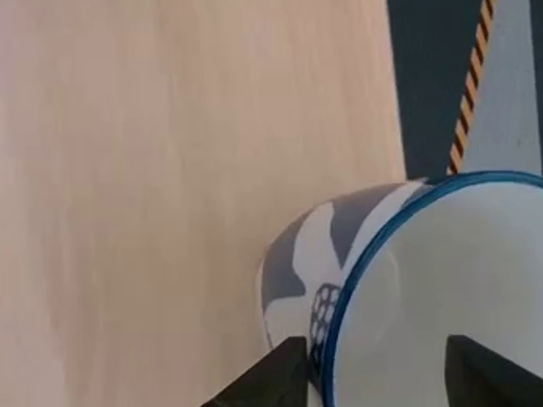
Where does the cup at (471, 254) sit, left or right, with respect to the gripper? Right
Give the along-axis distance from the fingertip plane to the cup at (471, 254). 1.7 in
